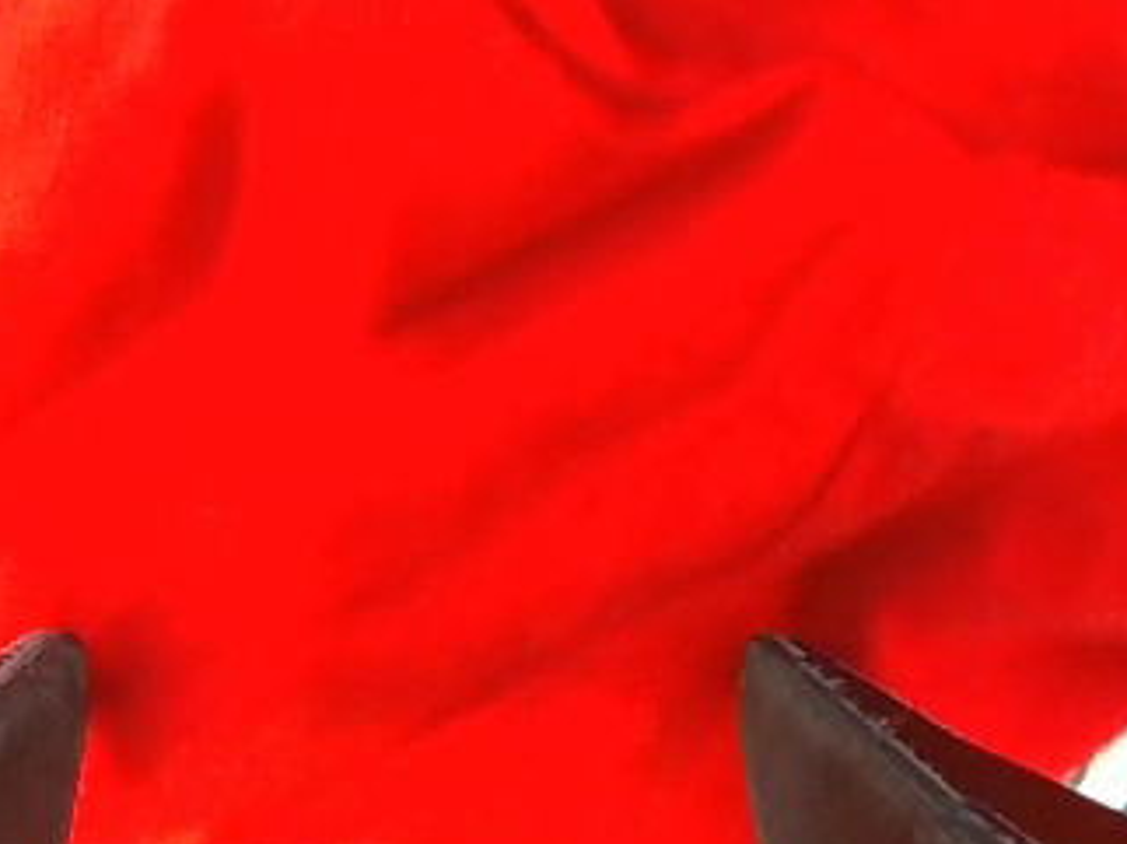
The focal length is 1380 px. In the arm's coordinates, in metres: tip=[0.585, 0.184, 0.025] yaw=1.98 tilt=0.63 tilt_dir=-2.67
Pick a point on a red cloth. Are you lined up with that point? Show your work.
Red cloth: pixel (435, 183)
Going straight down, the gripper lands at: (407, 661)
Offset right in the image ≈ 0.004 m
Offset up in the image ≈ 0.051 m
Image right, in the arm's axes = (cos(yaw), sin(yaw)) = (cos(1.98), sin(1.98)) = (-0.398, 0.917)
Image up, in the arm's axes = (-sin(yaw), cos(yaw)) = (-0.917, -0.398)
Move = offset right × image right + offset up × image up = 0.004 × (-0.398, 0.917) + 0.051 × (-0.917, -0.398) = (-0.048, -0.017) m
Goal = tip + move = (0.585, 0.184) + (-0.048, -0.017) = (0.537, 0.167) m
Length of the move = √((-0.048)² + (-0.017)²) = 0.051 m
Lined up (within 0.02 m)? 0.051 ≥ 0.02, so no
